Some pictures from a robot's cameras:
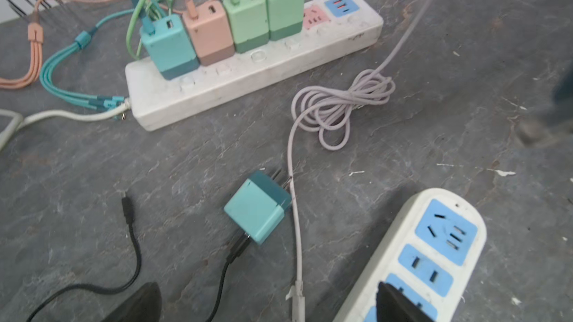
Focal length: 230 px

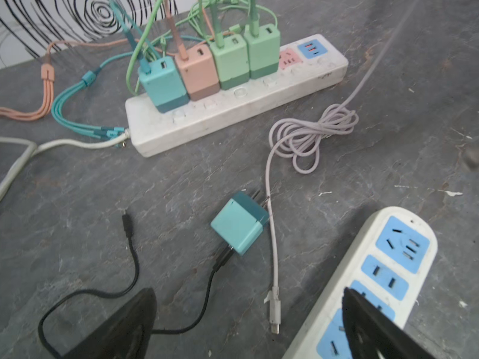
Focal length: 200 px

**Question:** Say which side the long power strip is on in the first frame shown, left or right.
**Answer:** right

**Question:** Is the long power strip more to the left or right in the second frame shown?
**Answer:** right

